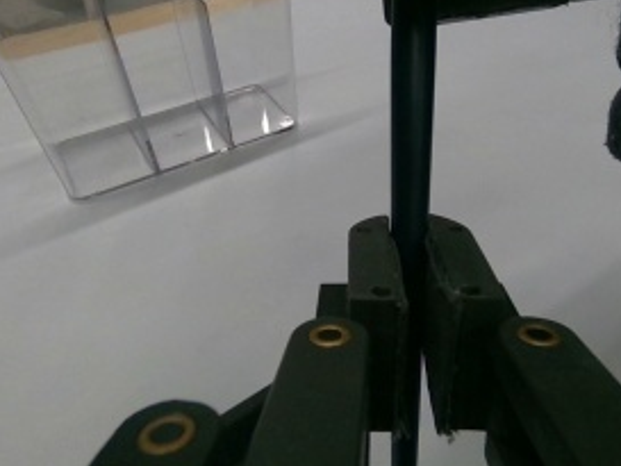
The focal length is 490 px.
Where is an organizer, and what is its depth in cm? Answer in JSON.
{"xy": [139, 44], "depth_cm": 20.9}
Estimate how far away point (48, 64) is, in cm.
19.6
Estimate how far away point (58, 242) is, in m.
0.23
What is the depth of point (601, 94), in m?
0.32
